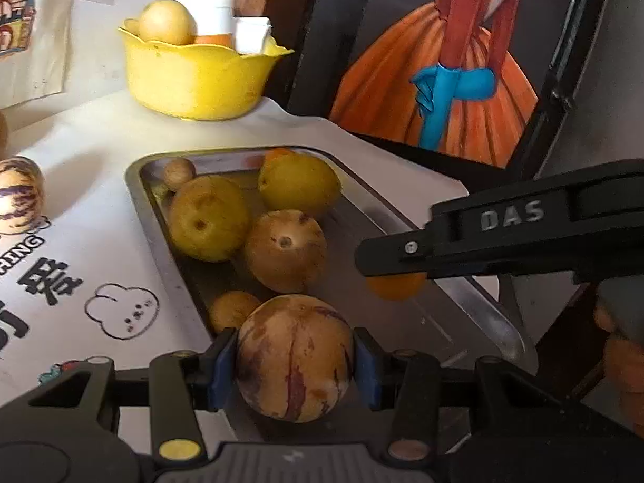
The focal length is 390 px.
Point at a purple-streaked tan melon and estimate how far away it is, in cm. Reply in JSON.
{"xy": [293, 356], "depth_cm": 12.2}
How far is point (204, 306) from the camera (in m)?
0.21
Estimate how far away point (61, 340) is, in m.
0.17
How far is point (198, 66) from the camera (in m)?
0.36
